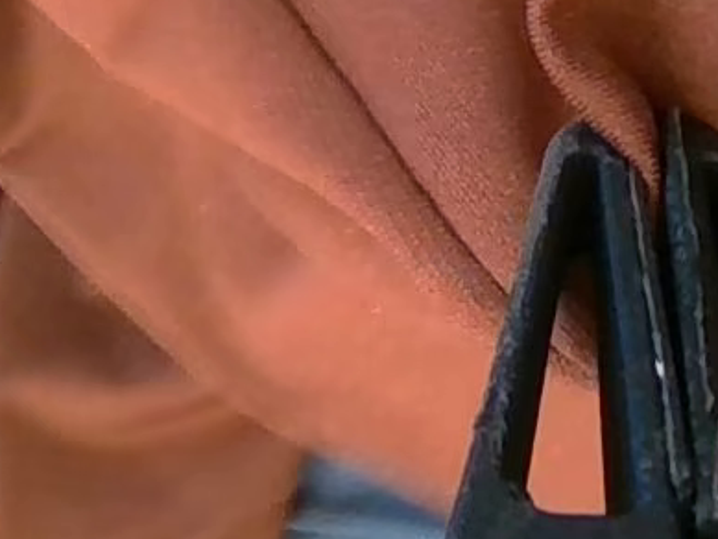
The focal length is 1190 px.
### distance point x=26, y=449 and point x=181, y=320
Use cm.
13

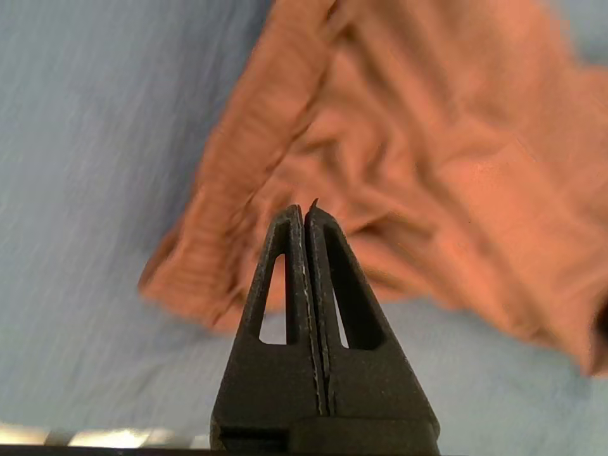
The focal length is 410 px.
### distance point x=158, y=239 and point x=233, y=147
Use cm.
7

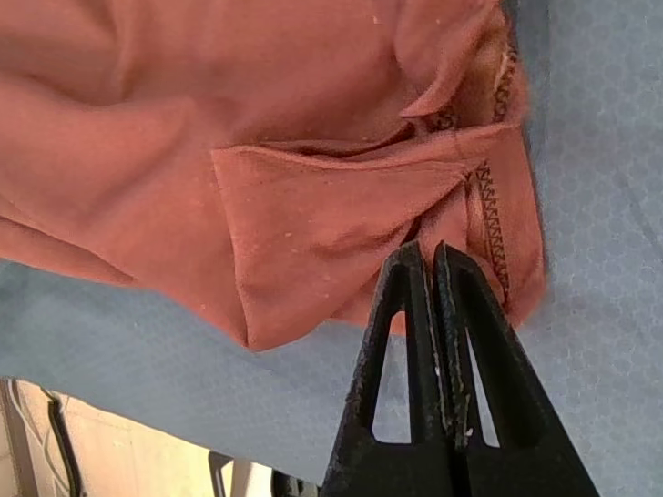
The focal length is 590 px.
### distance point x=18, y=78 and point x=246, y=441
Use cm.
23

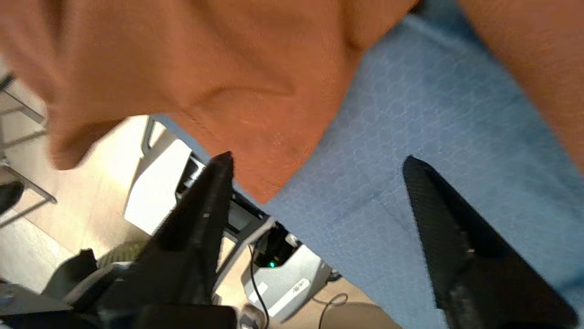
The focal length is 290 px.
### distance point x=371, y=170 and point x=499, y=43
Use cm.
8

